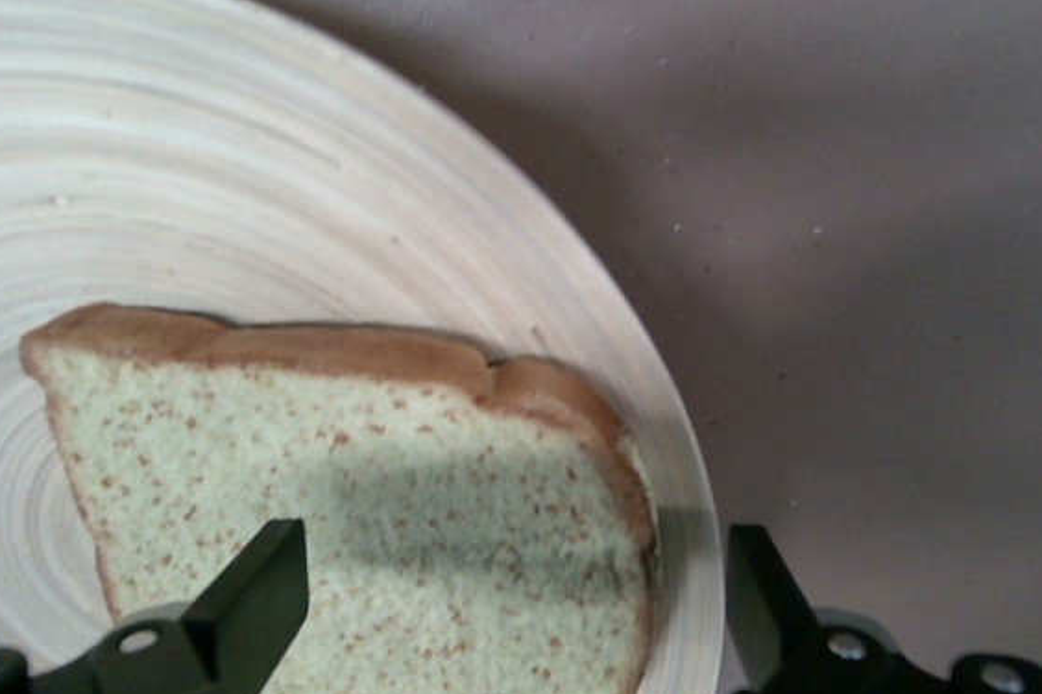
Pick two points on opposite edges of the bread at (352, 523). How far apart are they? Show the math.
Physical size ≈ 13.6 cm
Edges: (78, 501), (652, 549)
Size in the image = sqrt((652 - 78)^2 + (549 - 501)^2) = 576 px
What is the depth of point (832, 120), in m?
0.169
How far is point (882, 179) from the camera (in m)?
0.172
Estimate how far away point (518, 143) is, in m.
0.174
